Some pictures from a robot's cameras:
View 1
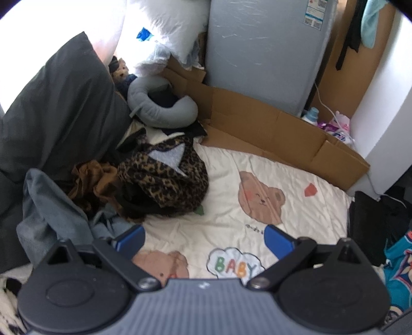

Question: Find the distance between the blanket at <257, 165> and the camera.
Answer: 74.6 centimeters.

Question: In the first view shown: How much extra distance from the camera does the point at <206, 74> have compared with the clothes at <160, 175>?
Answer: 33.7 centimeters.

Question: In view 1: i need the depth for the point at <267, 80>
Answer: 71.1 centimeters.

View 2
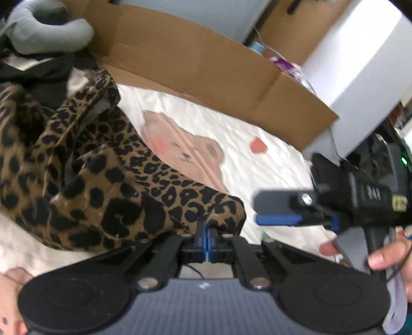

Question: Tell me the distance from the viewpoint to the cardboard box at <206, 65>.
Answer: 46.5 centimeters.

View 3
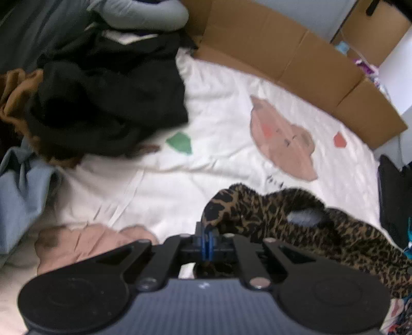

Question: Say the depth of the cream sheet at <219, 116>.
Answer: 37.8 centimeters.

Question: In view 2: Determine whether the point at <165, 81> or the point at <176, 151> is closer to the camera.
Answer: The point at <176, 151>.

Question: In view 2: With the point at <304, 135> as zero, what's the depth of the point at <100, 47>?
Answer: -14.2 centimeters.

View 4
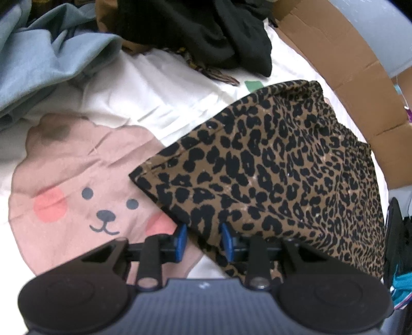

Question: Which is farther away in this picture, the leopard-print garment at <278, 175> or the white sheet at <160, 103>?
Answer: The leopard-print garment.

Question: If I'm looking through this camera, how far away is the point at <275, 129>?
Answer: 24.0 centimeters.

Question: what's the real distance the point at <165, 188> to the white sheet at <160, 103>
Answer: 9.1 centimeters.

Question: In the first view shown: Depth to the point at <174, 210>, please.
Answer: 54.6 centimeters.

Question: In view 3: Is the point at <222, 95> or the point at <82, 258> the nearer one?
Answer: The point at <82, 258>.

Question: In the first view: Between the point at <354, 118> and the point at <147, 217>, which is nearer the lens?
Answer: The point at <147, 217>.

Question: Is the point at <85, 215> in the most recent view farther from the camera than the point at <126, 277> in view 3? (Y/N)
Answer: Y.

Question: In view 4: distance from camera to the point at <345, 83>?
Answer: 43.5 centimeters.

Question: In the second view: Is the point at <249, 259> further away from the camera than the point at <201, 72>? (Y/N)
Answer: N.

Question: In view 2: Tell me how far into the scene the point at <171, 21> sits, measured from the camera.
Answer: 40.0 centimeters.

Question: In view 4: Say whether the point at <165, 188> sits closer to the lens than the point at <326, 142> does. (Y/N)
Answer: Y.

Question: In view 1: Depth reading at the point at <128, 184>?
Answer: 47.4 centimeters.

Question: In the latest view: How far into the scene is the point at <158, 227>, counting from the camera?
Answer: 16.5 centimeters.

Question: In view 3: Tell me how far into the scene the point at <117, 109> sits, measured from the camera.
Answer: 24.7 centimeters.

